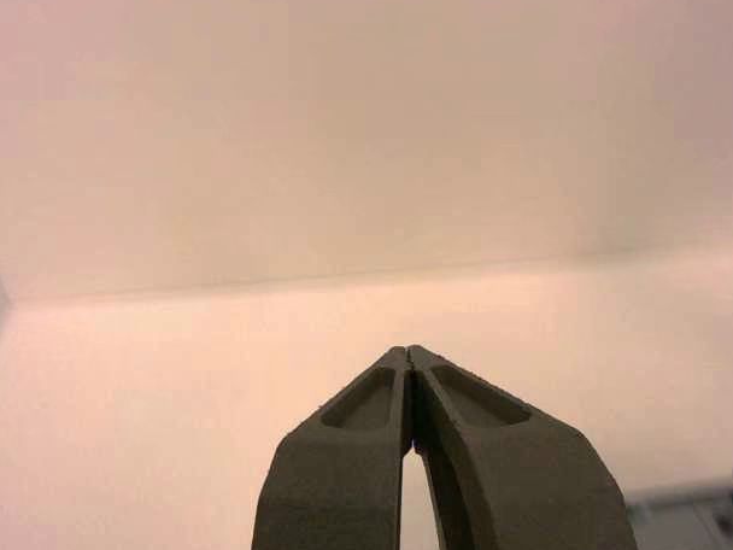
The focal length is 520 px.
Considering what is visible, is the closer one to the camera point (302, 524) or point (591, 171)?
point (302, 524)

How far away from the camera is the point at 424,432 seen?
0.120m

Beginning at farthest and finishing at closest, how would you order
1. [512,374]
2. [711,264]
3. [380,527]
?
[711,264], [512,374], [380,527]

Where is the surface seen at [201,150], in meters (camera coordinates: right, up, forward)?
(-0.174, 0.132, 0.555)

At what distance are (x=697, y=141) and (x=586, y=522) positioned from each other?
0.740 meters

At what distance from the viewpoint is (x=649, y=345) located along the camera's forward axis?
0.667 meters

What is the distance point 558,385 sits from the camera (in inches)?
24.00

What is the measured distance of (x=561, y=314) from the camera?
70.3 cm

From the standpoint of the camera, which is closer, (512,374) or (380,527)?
(380,527)

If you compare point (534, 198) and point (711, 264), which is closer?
point (534, 198)

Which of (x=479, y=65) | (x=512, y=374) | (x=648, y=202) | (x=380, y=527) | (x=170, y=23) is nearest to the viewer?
(x=380, y=527)

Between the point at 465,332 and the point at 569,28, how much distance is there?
1.198 feet

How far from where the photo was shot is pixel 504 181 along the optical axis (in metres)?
0.646

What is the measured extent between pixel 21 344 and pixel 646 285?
0.831 metres

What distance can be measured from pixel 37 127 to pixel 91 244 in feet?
0.462

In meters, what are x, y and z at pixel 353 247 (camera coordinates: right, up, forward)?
(-0.016, 0.034, 0.669)

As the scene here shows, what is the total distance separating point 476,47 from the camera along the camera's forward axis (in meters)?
0.537

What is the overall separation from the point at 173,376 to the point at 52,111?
29.8cm

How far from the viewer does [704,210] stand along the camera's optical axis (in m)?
0.736

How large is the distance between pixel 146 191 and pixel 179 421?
250 millimetres

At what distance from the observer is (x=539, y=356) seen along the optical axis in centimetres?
64.3

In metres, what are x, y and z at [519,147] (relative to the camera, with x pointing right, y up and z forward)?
(0.182, 0.152, 0.620)

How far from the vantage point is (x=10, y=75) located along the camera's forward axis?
48.2cm
